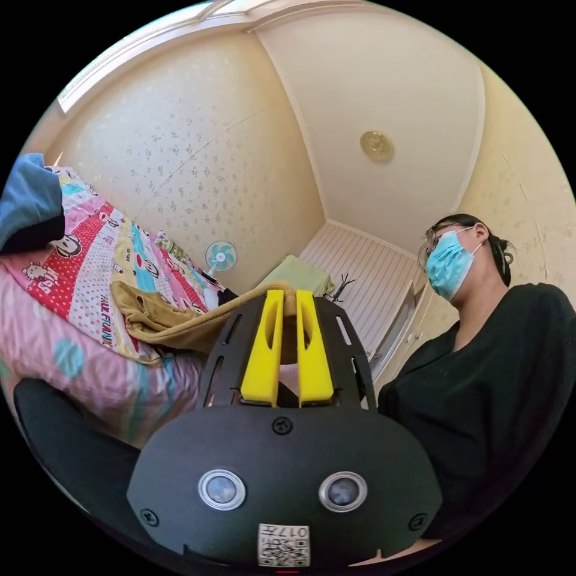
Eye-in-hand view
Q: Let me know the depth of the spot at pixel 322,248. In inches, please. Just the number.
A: 128
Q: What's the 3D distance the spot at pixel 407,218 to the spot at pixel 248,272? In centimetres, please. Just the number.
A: 272
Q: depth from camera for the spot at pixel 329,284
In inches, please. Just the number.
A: 115
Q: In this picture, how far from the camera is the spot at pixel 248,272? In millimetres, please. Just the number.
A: 2705
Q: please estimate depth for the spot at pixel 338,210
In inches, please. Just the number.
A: 118
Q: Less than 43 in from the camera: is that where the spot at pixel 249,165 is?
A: No
